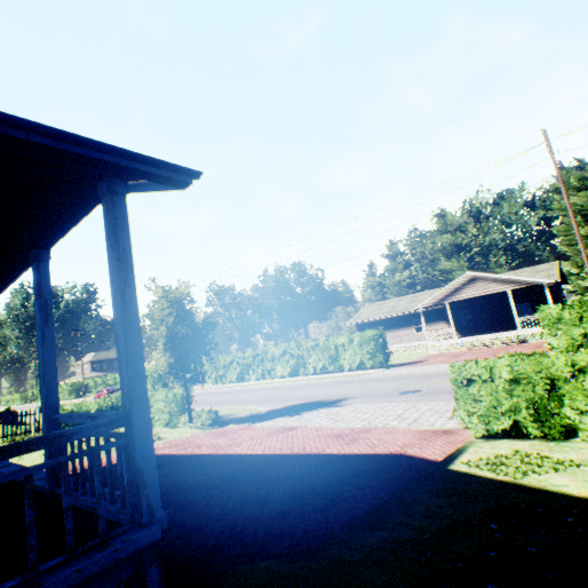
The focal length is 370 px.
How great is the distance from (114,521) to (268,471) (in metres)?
4.53

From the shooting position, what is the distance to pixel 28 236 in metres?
4.70

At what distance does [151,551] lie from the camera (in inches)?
128

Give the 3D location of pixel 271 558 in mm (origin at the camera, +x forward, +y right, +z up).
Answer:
(4111, -265, -2948)

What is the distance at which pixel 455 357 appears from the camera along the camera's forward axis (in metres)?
28.9

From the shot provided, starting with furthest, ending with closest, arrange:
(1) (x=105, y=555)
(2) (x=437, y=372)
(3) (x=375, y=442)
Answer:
(2) (x=437, y=372) > (3) (x=375, y=442) > (1) (x=105, y=555)

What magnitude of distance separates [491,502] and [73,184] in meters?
6.83

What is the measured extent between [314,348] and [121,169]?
98.7 ft

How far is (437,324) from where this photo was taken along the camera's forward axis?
40.4 m

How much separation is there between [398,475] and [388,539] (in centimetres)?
213

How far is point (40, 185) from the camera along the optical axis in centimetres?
359

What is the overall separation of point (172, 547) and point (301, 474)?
10.7ft

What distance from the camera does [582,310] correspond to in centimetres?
2177

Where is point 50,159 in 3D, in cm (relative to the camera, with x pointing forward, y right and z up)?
(321, -225, 124)

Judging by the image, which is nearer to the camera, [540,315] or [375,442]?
[375,442]

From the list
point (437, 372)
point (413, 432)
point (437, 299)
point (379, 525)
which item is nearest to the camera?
point (379, 525)

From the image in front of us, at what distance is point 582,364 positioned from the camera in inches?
315

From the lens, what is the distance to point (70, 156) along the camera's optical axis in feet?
9.89

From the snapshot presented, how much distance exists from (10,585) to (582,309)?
26.2 metres

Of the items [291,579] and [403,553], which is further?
[403,553]

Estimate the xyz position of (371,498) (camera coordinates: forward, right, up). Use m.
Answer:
(5.71, 1.15, -3.11)

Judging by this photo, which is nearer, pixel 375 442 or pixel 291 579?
pixel 291 579

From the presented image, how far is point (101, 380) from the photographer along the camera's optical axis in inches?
2323
